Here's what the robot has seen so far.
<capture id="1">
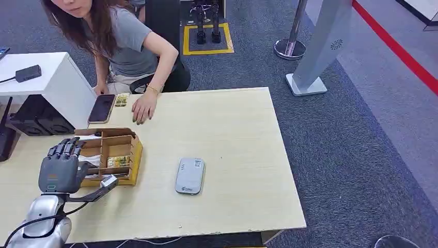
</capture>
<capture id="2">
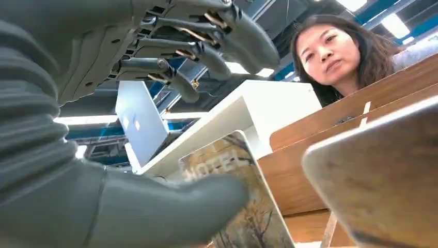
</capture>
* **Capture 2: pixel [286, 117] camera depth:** 32 centimeters.
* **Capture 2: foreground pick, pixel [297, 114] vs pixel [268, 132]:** Pixel [268, 132].
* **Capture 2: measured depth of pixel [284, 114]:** 32 centimeters.
